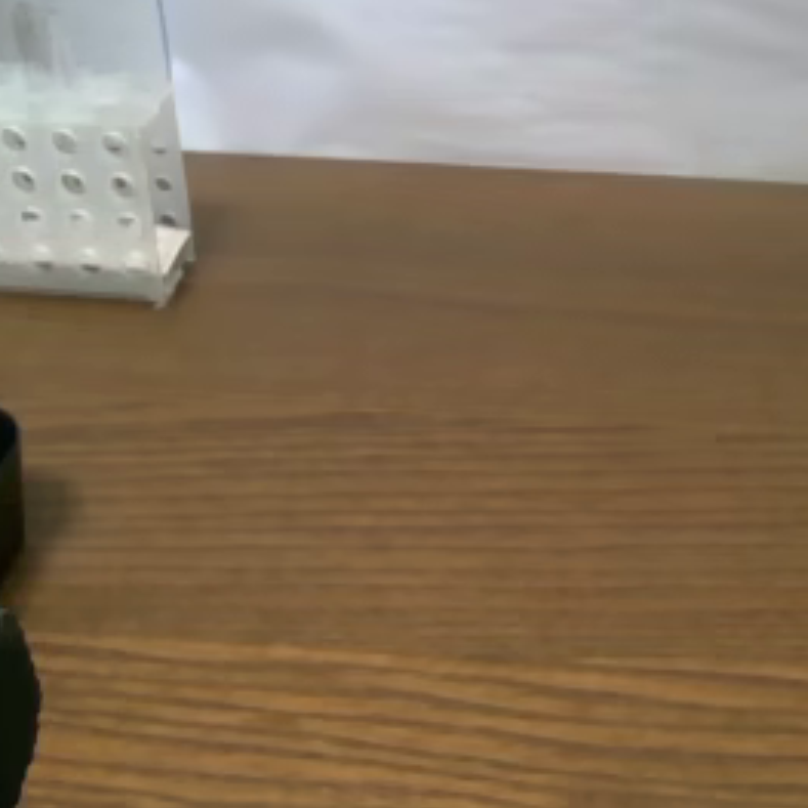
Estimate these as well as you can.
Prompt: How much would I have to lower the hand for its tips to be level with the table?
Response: approximately 0.169 m

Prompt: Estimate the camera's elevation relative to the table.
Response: approximately 0.249 m

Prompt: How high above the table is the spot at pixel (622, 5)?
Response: approximately 0.103 m

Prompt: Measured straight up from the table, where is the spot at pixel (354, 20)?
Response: approximately 0.085 m

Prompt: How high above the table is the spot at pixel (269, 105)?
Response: approximately 0.031 m

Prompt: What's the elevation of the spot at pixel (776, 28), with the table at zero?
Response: approximately 0.095 m

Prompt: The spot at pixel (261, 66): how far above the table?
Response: approximately 0.055 m

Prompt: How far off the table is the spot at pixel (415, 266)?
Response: approximately 0.000 m

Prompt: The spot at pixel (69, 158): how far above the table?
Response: approximately 0.069 m

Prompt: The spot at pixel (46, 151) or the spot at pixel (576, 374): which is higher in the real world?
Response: the spot at pixel (46, 151)

